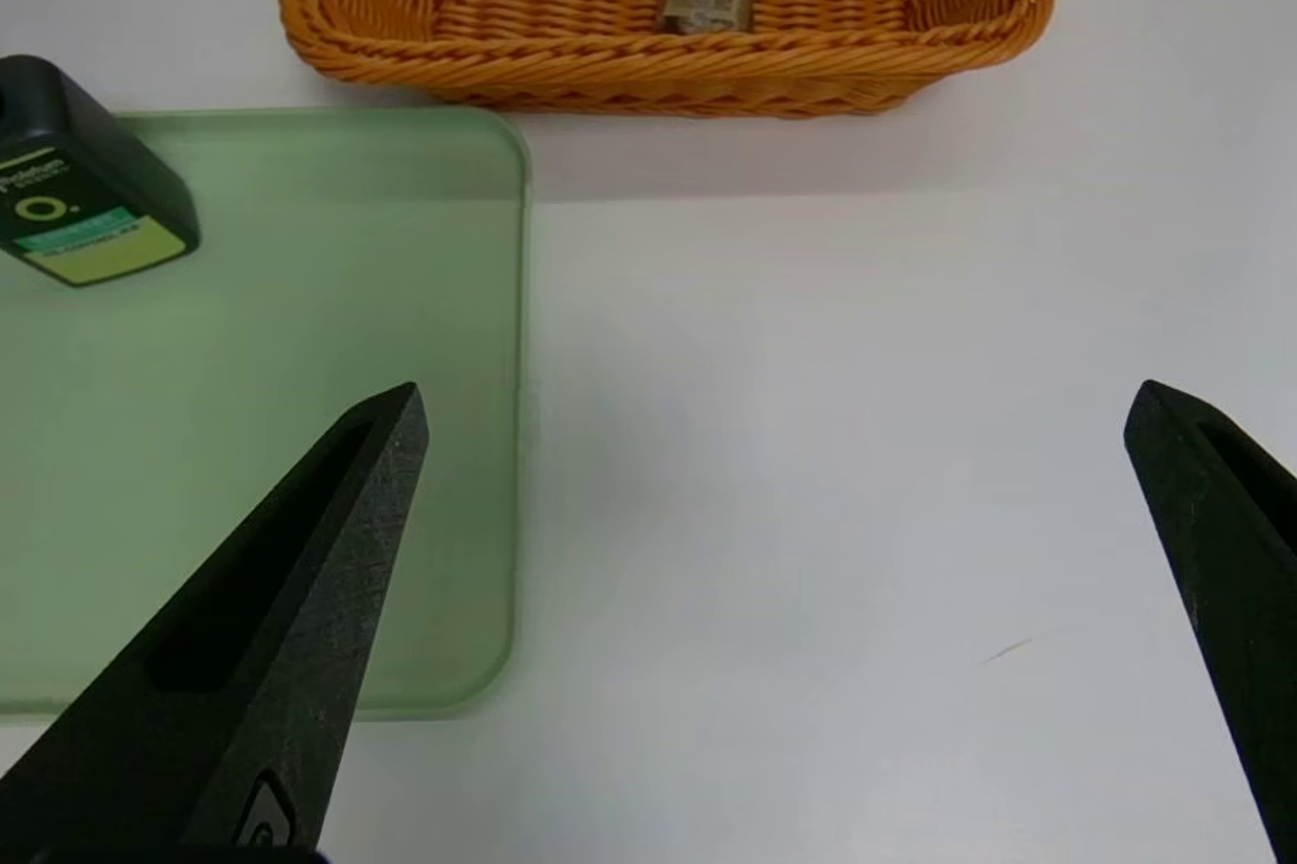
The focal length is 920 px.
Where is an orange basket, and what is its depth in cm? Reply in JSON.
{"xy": [494, 19], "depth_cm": 43.6}
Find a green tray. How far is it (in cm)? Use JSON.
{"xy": [47, 429], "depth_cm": 39.8}
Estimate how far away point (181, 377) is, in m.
0.403
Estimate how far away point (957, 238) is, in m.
0.421
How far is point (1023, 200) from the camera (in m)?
0.426
